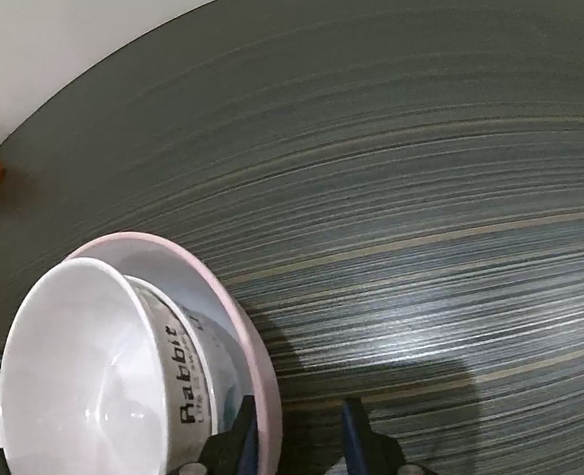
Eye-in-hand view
More than 21 cm between the camera and point (471, 346)? no
Now find how far point (198, 237) is from point (288, 389). Use cm. Roughly is fine. approximately 11 cm
Could you estimate how far point (198, 237) is from the camera? Use cm. Roughly is fine. approximately 23 cm
Would you say point (442, 114) or point (465, 344) is farther from the camera? point (442, 114)
Now find how far point (465, 344) is from point (442, 114). Use cm. Roughly is fine. approximately 15 cm
I want to know how far point (513, 144) is from the camera. Use cm. Roughly is fine. approximately 19 cm
Report the depth value at point (288, 389). Use cm. Roughly is fine. approximately 17 cm
